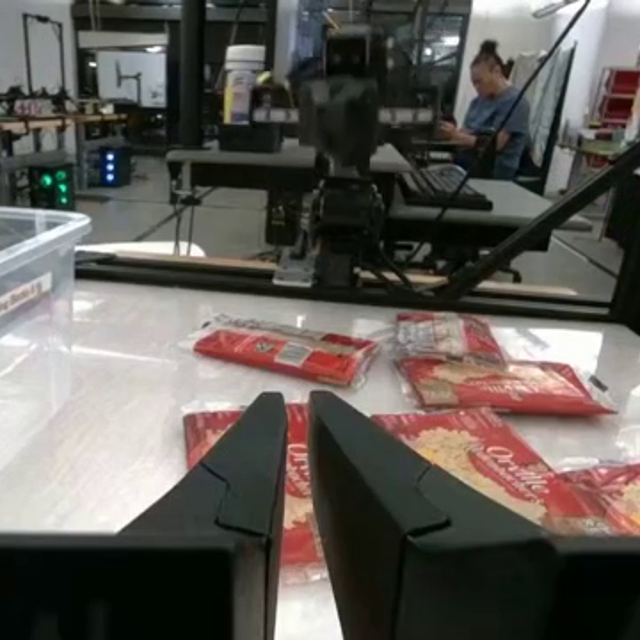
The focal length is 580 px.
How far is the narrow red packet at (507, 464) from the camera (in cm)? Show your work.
Actual size ≈ 14.4 cm
Edge pixels: (425, 415), (609, 526)
Size in the image = √((609 - 425)² + (526 - 415)²) = 215 px
Depth = focal length · actual size / size in the image = 580 · 14.4 / 215 = 38.8 cm
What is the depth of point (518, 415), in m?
0.486
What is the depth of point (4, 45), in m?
5.023
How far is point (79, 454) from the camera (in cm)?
41.5
